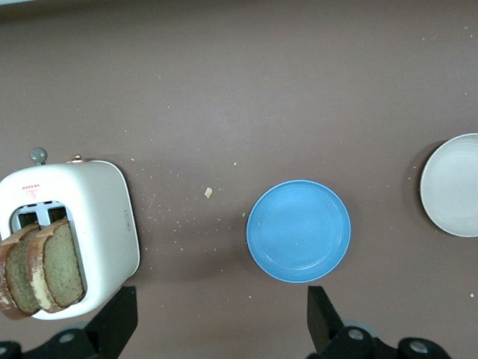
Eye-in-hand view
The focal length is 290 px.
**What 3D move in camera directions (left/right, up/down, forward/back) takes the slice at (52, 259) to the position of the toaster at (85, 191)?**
0.011 m to the right, then 0.083 m up, then 0.055 m forward

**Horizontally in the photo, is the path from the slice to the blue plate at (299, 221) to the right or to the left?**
right

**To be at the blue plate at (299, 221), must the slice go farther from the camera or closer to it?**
farther

